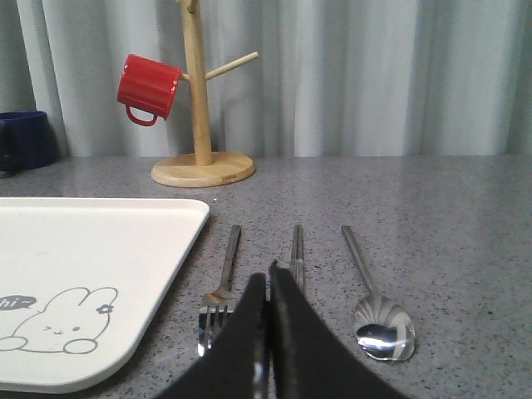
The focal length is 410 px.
What's the z-distance of the spoon at pixel [385, 332] from the camera? Answer in a sentence.
I'd estimate 25.2cm.
Which way should you move, and how far in each direction, so you point directly at the spoon at pixel [385, 332]? Tell me briefly.
7.1cm right and 9.9cm down, then it's aligned.
Along the direction of approach, how far does the fork handle at pixel [226, 278] lie ahead of the tips? Tell me briefly.
18.0cm ahead.
